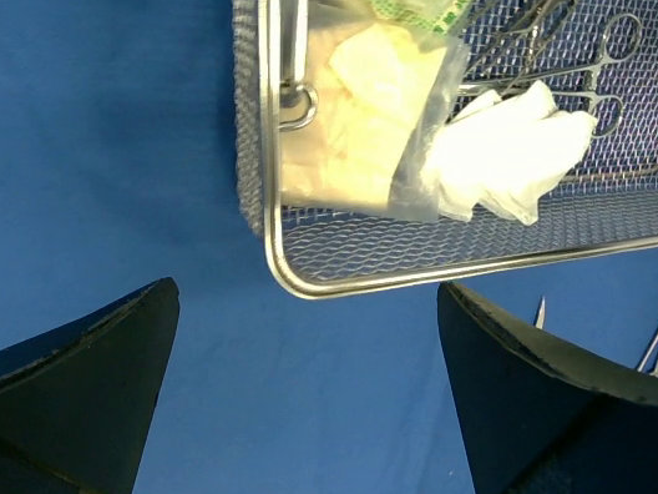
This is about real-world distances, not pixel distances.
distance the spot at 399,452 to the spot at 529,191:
215 millimeters
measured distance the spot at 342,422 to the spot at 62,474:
264 millimeters
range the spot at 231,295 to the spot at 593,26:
252 millimeters
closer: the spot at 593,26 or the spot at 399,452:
the spot at 593,26
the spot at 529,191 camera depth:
279 millimeters
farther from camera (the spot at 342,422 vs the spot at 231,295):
the spot at 342,422
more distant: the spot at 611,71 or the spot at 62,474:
the spot at 611,71
